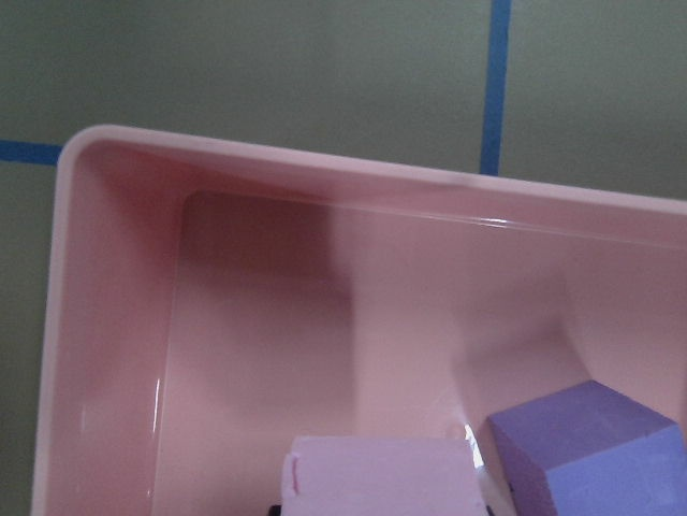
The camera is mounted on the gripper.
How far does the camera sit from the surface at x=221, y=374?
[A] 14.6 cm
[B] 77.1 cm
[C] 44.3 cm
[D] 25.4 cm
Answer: D
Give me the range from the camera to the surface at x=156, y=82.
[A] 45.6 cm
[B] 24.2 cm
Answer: B
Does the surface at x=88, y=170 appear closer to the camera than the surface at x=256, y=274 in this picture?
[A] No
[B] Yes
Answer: B
